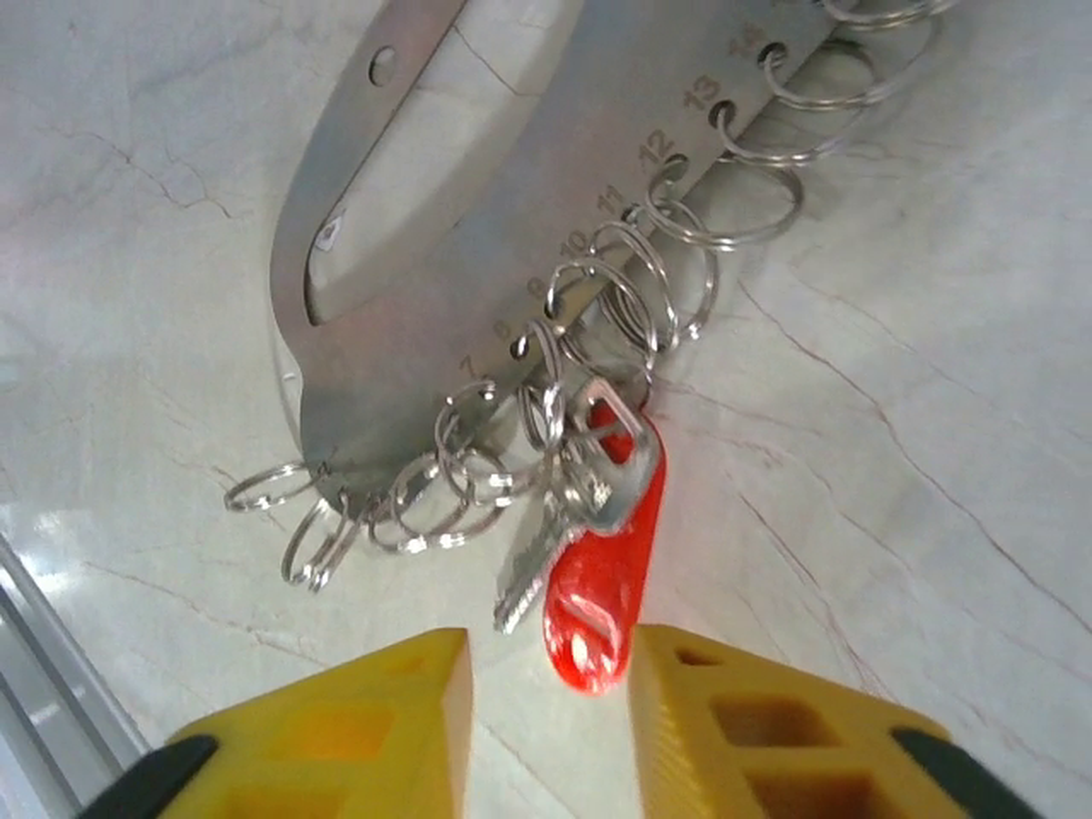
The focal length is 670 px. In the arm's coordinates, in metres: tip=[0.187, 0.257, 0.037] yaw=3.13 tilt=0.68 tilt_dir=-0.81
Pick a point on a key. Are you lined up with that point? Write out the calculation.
Key: pixel (598, 562)
Spot straight below the gripper: (611, 623)
Error right in the image ≈ -0.002 m
Error up in the image ≈ 0.010 m
Image right, in the arm's axes = (cos(yaw), sin(yaw)) = (cos(3.13), sin(3.13)) = (-1.000, 0.012)
Image up, in the arm's axes = (-sin(yaw), cos(yaw)) = (-0.012, -1.000)
Move = error right · image right + error up · image up = -0.002 · (-1.000, 0.012) + 0.010 · (-0.012, -1.000) = (0.002, -0.010) m
Goal = tip + move = (0.187, 0.257) + (0.002, -0.010) = (0.189, 0.247) m
Length of the move = √(0.002² + (-0.010)²) = 0.010 m
Lined up (within 0.02 m)? 0.010 < 0.02, so yes
